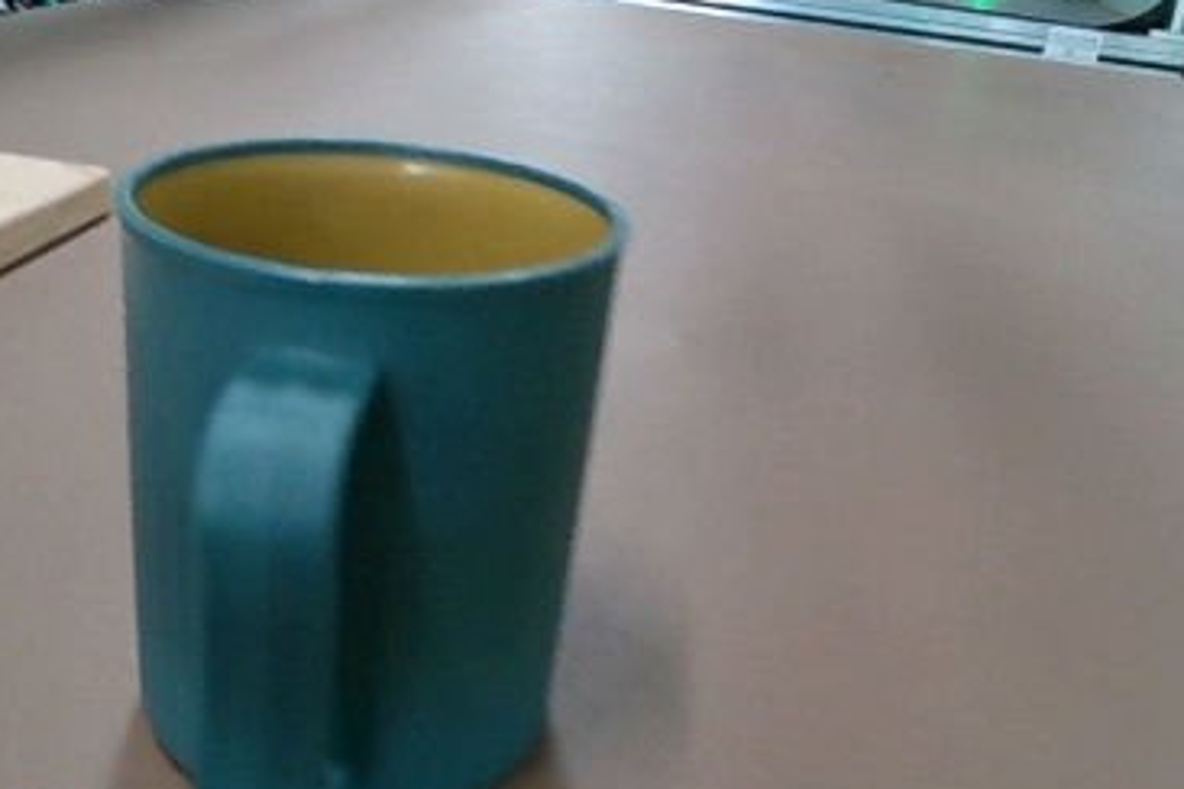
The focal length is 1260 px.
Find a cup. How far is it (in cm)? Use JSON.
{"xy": [363, 315], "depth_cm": 16.6}
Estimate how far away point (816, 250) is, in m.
0.550
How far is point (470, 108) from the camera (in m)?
0.765
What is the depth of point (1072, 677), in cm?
25.8
